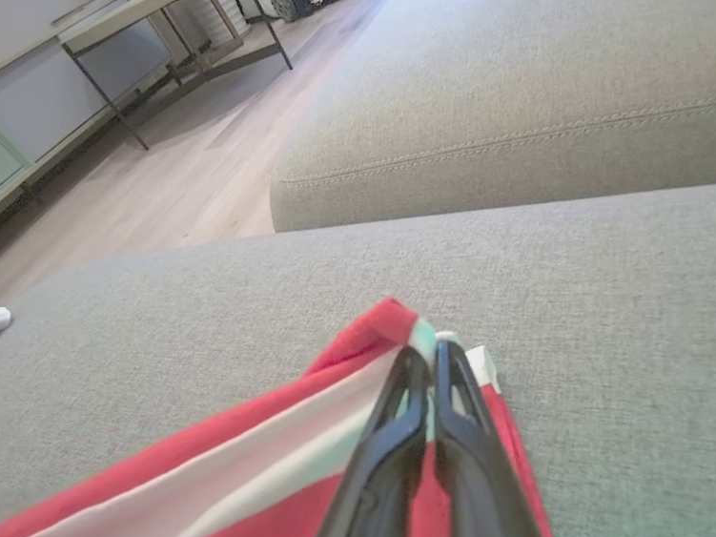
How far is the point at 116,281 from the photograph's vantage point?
1.373ft

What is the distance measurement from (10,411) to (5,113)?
7.242 ft

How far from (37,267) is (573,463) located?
196.6cm

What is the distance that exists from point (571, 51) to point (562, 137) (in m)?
0.093

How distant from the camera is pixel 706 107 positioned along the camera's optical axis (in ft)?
1.085

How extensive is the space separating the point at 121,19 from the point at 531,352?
2226 millimetres

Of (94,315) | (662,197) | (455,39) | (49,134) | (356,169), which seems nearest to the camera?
(662,197)

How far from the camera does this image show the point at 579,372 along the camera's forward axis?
159mm

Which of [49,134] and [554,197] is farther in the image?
[49,134]

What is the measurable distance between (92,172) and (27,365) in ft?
7.468

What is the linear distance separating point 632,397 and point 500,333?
0.194 ft

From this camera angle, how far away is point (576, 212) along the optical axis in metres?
0.238

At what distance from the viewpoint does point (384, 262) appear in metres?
0.271

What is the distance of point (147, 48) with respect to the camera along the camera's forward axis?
2.630 meters

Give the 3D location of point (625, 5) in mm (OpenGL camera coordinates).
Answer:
(252, 250, -433)

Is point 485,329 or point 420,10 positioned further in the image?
point 420,10

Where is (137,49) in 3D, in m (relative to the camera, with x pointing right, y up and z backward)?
(-1.073, 1.073, -2.581)

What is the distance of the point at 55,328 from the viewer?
39.6 centimetres

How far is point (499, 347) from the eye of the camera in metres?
0.183

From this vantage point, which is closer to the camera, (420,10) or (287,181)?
(287,181)

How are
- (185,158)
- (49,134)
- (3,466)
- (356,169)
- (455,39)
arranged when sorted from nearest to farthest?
(3,466) < (356,169) < (455,39) < (185,158) < (49,134)

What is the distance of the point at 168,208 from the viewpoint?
1608 mm

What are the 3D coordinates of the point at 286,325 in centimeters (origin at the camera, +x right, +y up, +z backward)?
(-3.8, -3.1, -26.0)
